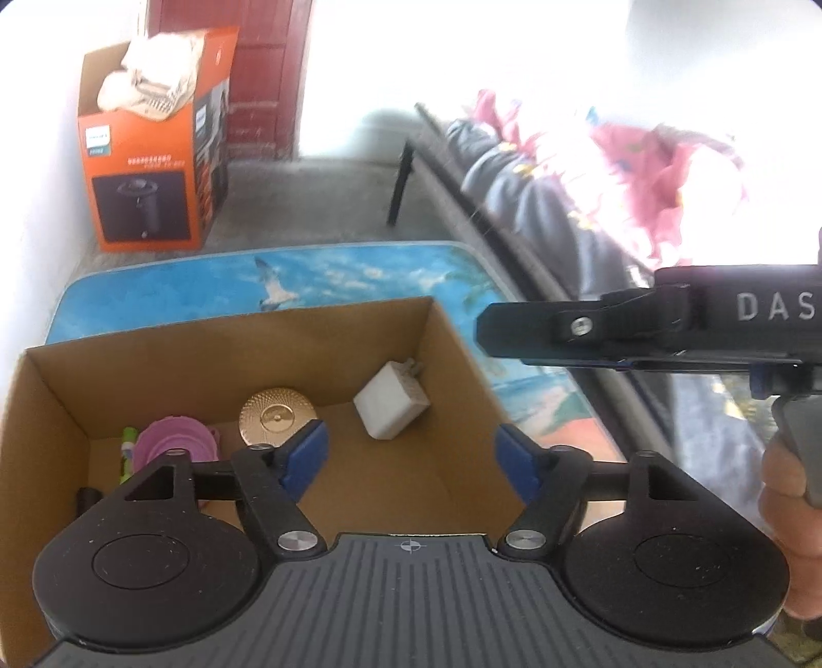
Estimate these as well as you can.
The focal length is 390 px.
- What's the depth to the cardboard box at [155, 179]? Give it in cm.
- It's about 91 cm away.
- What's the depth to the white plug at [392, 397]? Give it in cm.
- It's about 30 cm away.
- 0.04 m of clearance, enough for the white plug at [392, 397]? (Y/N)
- N.
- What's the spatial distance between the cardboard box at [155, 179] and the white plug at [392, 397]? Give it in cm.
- Looks like 112 cm.
